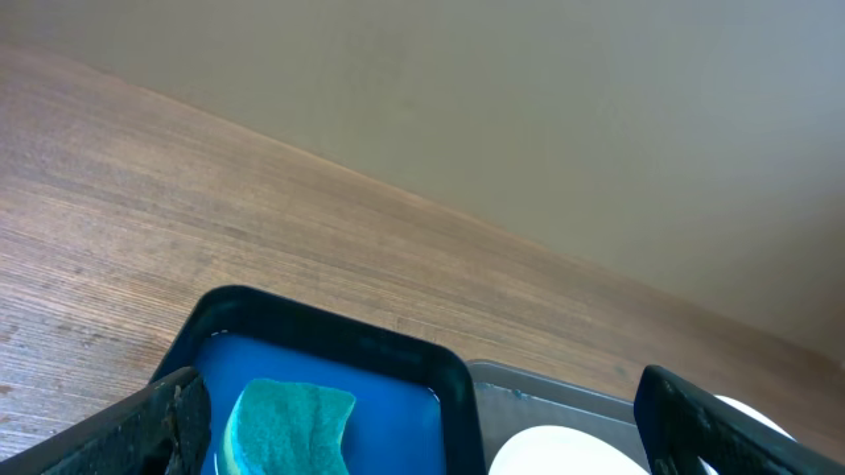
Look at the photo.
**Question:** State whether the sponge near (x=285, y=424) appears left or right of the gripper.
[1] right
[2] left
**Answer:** 2

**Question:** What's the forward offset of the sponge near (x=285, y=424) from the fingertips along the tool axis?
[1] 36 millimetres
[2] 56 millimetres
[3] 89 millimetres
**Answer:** 3

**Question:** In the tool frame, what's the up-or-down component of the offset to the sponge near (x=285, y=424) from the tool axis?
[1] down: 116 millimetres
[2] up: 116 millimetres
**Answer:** 1

